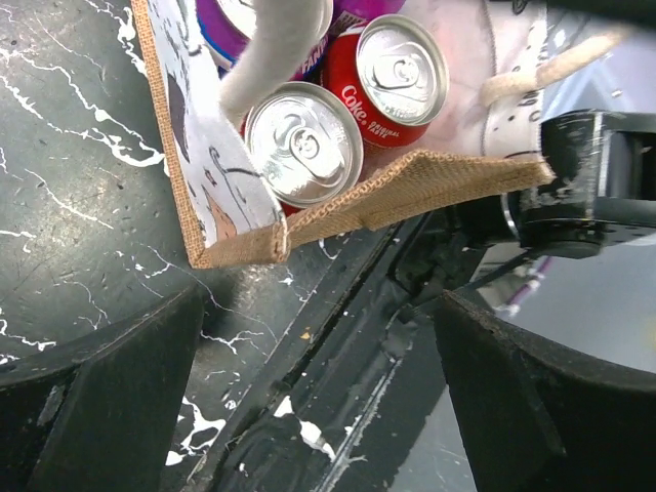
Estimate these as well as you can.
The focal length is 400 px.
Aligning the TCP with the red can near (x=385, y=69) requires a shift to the right.
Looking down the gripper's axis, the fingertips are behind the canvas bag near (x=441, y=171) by 4.5 centimeters.
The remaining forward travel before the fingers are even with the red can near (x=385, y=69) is 10.0 centimeters.
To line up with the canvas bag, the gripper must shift right.
